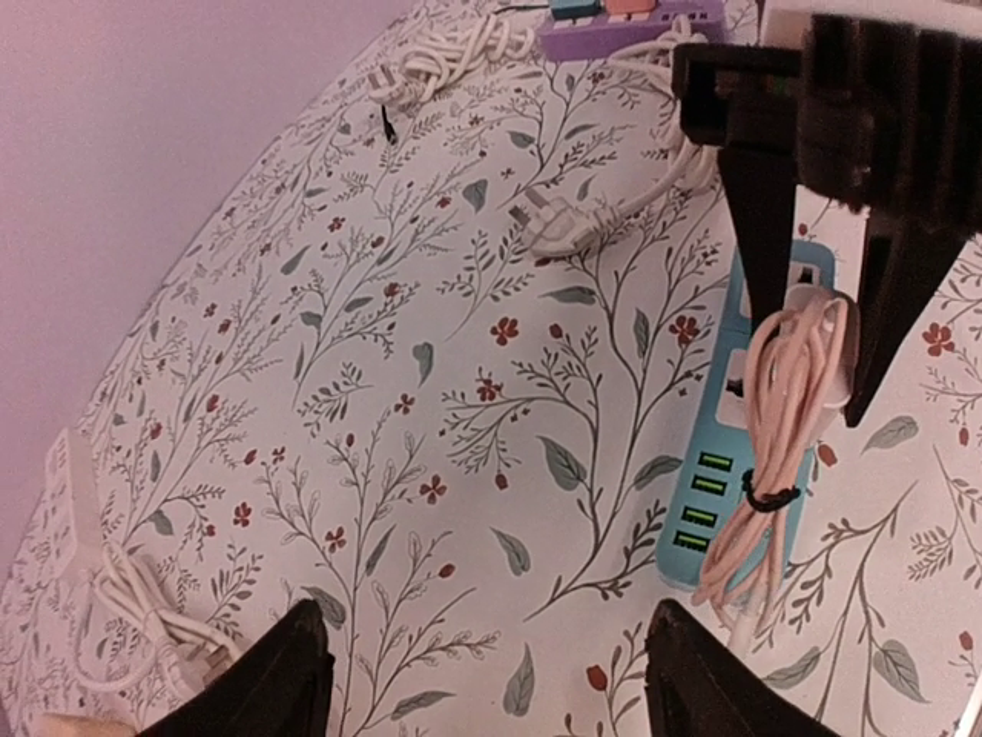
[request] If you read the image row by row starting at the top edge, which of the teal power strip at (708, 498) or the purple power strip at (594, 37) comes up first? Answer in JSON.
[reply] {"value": "the purple power strip"}
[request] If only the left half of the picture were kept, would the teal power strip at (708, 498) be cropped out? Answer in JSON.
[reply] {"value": "yes"}
